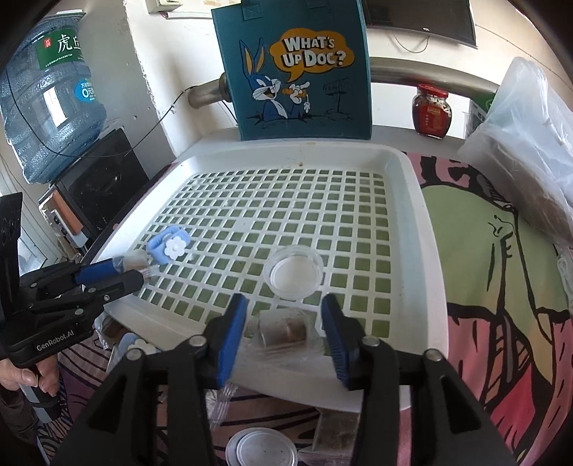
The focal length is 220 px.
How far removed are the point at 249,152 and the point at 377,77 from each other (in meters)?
0.31

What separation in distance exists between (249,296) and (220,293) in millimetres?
24

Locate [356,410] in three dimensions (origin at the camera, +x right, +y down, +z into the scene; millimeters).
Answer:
(31, 72, 70)

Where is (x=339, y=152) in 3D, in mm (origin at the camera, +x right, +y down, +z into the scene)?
(64, -103, 232)

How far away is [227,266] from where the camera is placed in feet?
0.56

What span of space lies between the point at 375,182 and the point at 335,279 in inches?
4.95

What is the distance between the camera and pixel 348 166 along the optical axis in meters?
0.23

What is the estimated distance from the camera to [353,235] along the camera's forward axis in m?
0.17

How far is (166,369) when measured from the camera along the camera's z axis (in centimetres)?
6.1

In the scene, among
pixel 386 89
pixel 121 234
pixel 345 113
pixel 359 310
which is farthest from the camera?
pixel 386 89

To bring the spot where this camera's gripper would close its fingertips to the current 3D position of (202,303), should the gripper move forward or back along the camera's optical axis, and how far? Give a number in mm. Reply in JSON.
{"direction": "forward", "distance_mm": 20}

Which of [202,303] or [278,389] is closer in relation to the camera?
[278,389]

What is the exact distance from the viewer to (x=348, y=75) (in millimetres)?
262

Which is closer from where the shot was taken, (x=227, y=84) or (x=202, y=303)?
(x=202, y=303)

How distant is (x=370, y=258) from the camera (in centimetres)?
15.1

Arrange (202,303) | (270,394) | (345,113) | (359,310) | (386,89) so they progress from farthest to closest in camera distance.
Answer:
1. (386,89)
2. (345,113)
3. (202,303)
4. (359,310)
5. (270,394)

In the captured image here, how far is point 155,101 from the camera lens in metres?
0.34

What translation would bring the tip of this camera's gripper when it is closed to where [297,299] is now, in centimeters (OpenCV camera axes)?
(0.8, 0.1, 0.9)

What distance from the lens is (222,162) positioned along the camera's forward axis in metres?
0.28

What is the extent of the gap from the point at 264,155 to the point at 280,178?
4.7cm

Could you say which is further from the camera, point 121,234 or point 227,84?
point 227,84

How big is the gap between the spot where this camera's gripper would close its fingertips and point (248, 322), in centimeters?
2.9

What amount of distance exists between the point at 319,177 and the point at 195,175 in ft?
0.61

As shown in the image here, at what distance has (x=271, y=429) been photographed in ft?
0.31

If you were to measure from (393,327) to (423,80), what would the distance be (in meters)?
0.45

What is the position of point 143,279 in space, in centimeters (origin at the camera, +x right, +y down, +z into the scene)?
(-11.3, 3.0, 14.8)

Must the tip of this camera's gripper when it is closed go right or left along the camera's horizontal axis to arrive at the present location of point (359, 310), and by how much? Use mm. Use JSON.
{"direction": "right", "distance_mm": 46}
